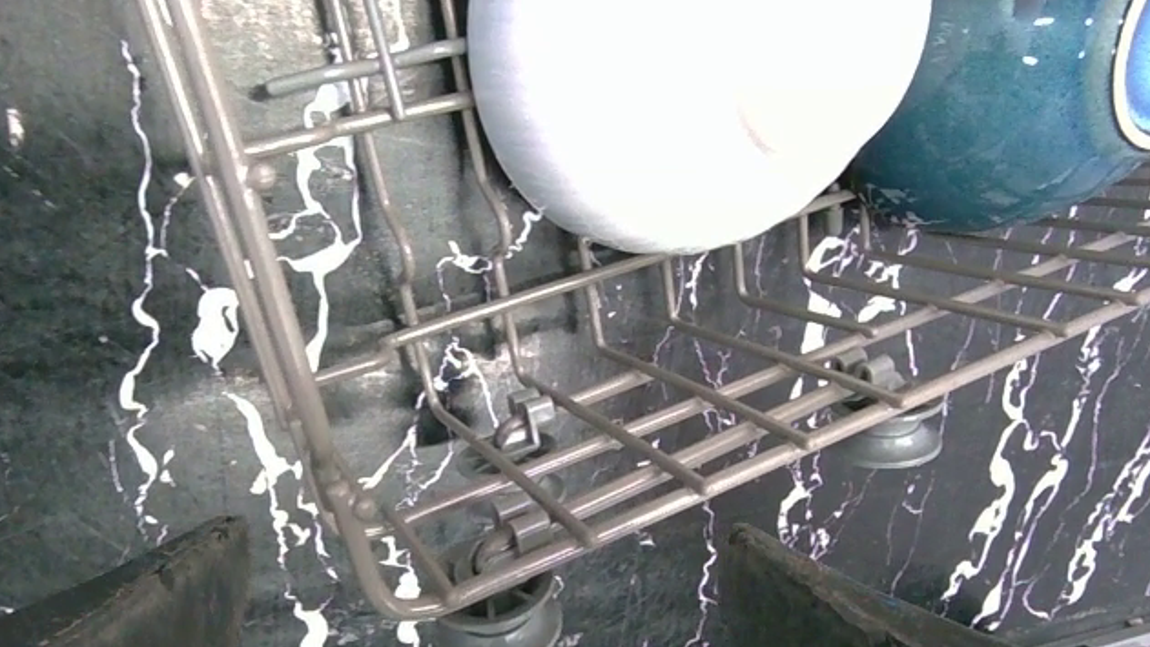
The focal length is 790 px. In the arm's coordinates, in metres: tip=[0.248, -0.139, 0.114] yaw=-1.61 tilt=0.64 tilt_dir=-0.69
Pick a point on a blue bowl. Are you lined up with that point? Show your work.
Blue bowl: at (1067, 84)
Spot straight below the gripper: (344, 385)
Gap right in the picture: about 0.183 m
Gap up in the picture: about 0.084 m
Picture right, in the arm's axes = (cos(yaw), sin(yaw)) = (cos(-1.61), sin(-1.61)) = (-0.039, -0.999)
Picture up, in the arm's axes = (-sin(yaw), cos(yaw)) = (0.999, -0.039)
Move = gap right * picture right + gap up * picture up = 0.183 * (-0.039, -0.999) + 0.084 * (0.999, -0.039) = (0.077, -0.186) m
Target = tip + move = (0.248, -0.139) + (0.077, -0.186) = (0.325, -0.325) m
Distance to move = sqrt(0.077^2 + (-0.186)^2) = 0.201 m
Lined up (within 0.02 m)? 0.201 >= 0.02, so no
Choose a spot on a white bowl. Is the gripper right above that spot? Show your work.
White bowl: at (680, 115)
Spot straight below the gripper: (344, 385)
Gap right in the picture: about 0.062 m
Gap up in the picture: about 0.074 m
Picture right, in the arm's axes = (cos(yaw), sin(yaw)) = (cos(-1.61), sin(-1.61)) = (-0.039, -0.999)
Picture up, in the arm's axes = (-sin(yaw), cos(yaw)) = (0.999, -0.039)
Move = gap right * picture right + gap up * picture up = 0.062 * (-0.039, -0.999) + 0.074 * (0.999, -0.039) = (0.072, -0.065) m
Target = tip + move = (0.248, -0.139) + (0.072, -0.065) = (0.320, -0.204) m
Distance to move = sqrt(0.072^2 + (-0.065)^2) = 0.097 m
Lined up (within 0.02 m)? 0.097 >= 0.02, so no
